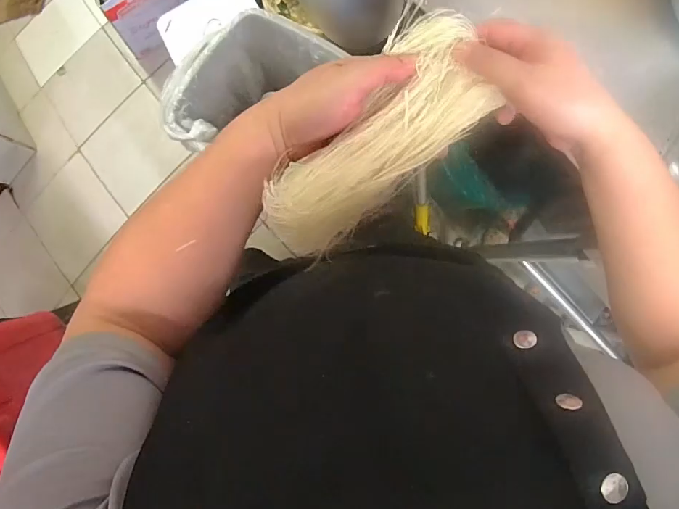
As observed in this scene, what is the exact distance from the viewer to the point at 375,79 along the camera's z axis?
0.301 m

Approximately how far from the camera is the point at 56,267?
126.3cm

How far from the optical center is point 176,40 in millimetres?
912

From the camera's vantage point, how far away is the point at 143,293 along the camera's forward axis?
0.295m

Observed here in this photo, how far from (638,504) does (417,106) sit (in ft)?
0.958

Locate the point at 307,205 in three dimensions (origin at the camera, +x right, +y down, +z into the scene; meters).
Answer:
(-0.024, -0.035, 0.328)

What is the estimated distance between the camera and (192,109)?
740mm

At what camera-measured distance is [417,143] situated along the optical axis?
0.319 m

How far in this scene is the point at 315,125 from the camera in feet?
1.027

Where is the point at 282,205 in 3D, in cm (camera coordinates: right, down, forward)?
(-4.1, -3.5, 31.8)

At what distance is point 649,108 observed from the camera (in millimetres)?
466

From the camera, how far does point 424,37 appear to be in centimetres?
30.6

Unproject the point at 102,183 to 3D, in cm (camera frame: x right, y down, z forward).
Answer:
(-72.3, -18.8, 119.9)
